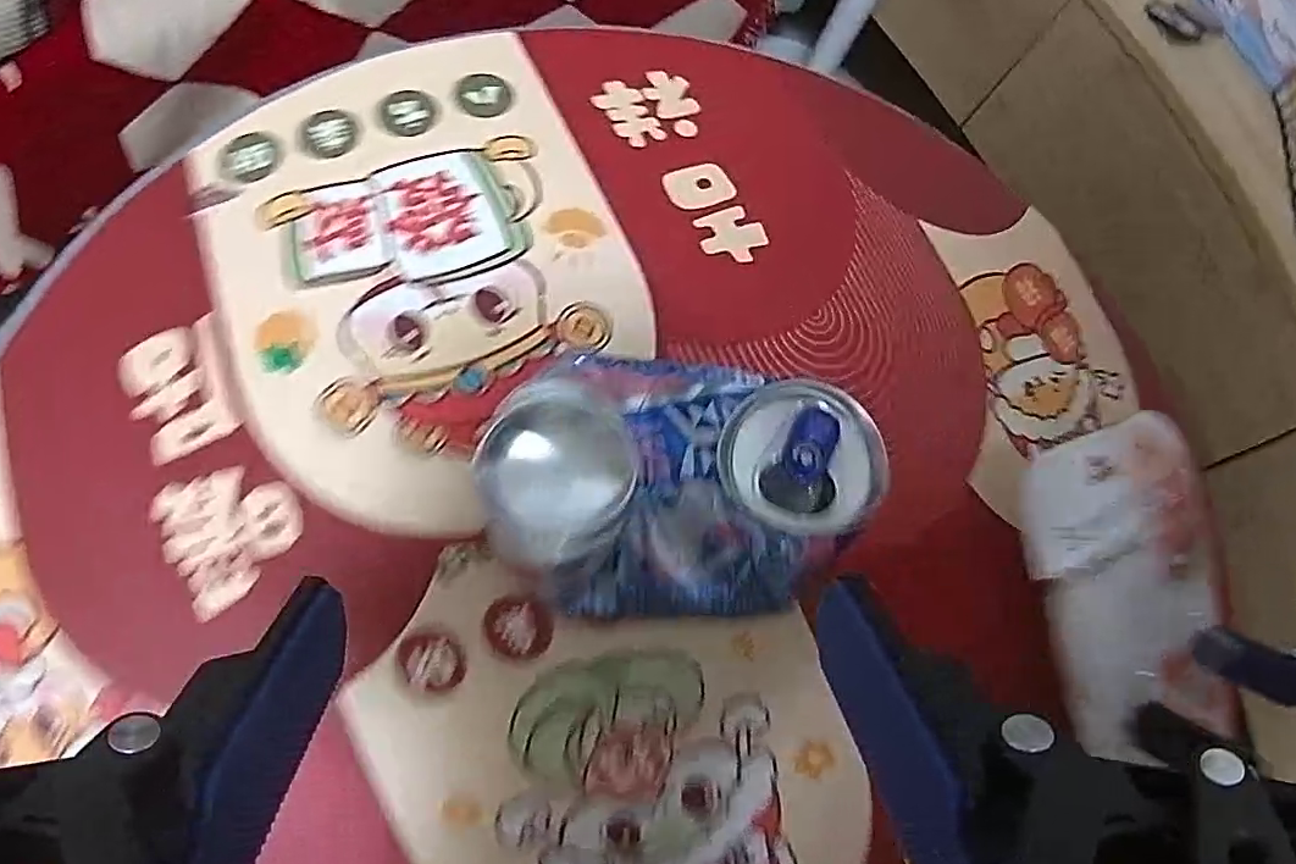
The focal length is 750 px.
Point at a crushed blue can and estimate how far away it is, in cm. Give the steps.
Position in the image: (681, 487)
Opposite edges: (475, 474), (868, 514)
Size in pixels = √((868 − 475)² + (514 − 474)²) = 395 px
True size ≈ 12.1 cm
Depth = focal length × true size / size in pixels = 750 × 12.1 / 395 = 23.0 cm
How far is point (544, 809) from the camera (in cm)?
19.9
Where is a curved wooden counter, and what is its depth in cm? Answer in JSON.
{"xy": [1108, 60], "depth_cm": 50.2}
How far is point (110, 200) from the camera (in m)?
0.55
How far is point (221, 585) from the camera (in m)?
0.21
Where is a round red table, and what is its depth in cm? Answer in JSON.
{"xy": [876, 255], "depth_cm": 29.8}
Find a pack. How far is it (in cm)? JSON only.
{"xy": [1133, 548], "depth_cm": 20.7}
